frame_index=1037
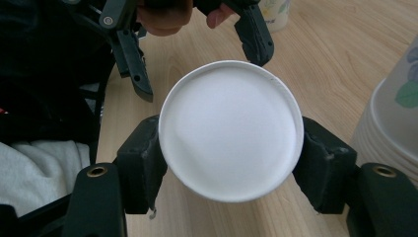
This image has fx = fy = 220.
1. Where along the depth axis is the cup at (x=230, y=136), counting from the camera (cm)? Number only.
8.0
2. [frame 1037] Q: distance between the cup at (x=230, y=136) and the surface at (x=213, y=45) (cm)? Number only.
30.2
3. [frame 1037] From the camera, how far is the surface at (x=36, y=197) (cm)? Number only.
24.1
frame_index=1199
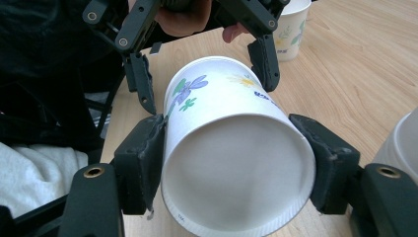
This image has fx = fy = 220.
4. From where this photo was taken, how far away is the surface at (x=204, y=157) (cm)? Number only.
7.1
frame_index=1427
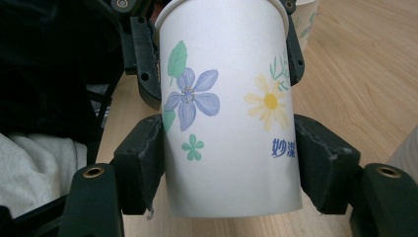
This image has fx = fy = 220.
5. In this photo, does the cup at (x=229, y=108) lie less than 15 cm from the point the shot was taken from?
yes
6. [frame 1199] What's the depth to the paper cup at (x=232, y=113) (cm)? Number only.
6.5
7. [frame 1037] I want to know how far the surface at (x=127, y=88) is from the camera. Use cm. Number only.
35.4
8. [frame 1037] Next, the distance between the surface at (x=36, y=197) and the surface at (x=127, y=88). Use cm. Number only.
18.9
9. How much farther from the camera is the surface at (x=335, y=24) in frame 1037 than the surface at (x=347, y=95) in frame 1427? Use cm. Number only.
4.4
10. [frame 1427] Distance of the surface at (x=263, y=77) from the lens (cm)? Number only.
7.5
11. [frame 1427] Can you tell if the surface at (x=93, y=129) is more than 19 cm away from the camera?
yes
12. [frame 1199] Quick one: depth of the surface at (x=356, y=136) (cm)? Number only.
23.1
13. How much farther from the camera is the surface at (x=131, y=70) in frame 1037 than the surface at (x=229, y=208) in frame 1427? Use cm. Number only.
5.4
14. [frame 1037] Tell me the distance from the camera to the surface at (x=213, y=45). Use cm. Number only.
35.5
